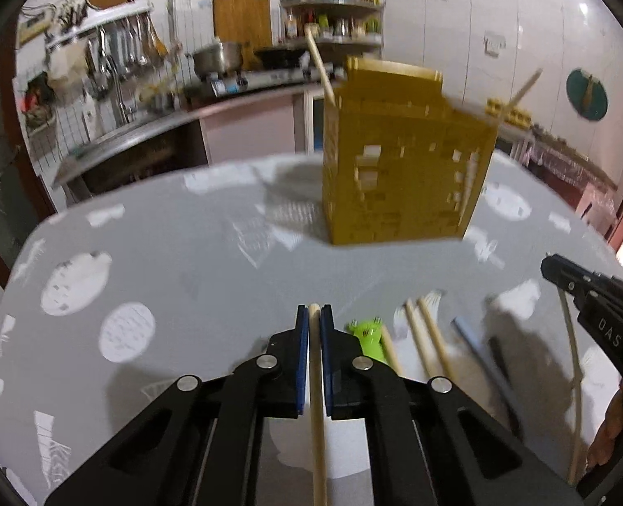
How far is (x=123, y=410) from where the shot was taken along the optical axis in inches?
4.64

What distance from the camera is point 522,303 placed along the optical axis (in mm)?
181

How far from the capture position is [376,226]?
229 mm

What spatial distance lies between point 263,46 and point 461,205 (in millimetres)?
1779

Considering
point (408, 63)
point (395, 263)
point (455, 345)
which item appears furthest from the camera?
point (408, 63)

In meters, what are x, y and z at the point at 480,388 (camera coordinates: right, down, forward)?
(0.120, 0.097, 0.133)

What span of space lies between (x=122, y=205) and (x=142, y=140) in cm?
58.2

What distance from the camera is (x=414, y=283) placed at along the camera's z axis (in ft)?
0.677

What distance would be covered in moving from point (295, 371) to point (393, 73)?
0.258 m

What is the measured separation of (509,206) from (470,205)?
16.3 cm

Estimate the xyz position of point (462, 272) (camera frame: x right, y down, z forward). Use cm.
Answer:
(14.5, 1.9, 21.3)

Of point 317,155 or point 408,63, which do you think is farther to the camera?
point 408,63

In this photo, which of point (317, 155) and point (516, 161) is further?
point (516, 161)

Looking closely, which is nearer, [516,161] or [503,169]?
[503,169]

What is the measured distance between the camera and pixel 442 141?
0.568 feet

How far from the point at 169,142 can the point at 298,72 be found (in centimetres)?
77.5

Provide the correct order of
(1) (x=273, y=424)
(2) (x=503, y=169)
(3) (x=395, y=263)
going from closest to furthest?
(1) (x=273, y=424) < (3) (x=395, y=263) < (2) (x=503, y=169)

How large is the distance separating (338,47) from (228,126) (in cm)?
130.6

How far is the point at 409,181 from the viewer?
0.199 metres

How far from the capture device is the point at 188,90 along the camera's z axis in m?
0.985

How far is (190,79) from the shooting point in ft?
3.620

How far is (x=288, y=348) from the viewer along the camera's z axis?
3.28 inches

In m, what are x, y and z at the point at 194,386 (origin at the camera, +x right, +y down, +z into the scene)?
(-0.033, 0.037, 0.059)
